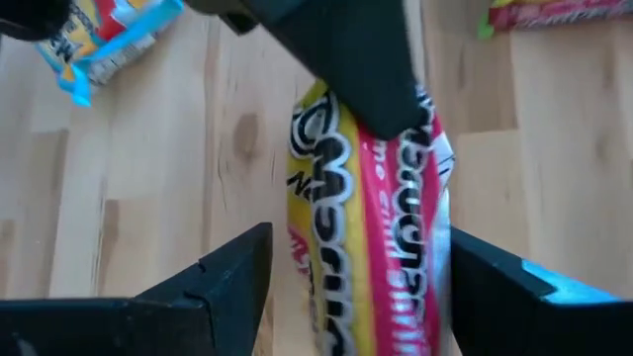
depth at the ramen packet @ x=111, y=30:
8.2in
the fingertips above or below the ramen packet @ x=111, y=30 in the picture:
Below
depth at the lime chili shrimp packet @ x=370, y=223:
2.8in
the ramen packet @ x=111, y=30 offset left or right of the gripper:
Left by 5.9in
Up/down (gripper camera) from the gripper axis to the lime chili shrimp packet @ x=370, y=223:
Up
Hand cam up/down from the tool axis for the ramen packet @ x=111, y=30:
Up
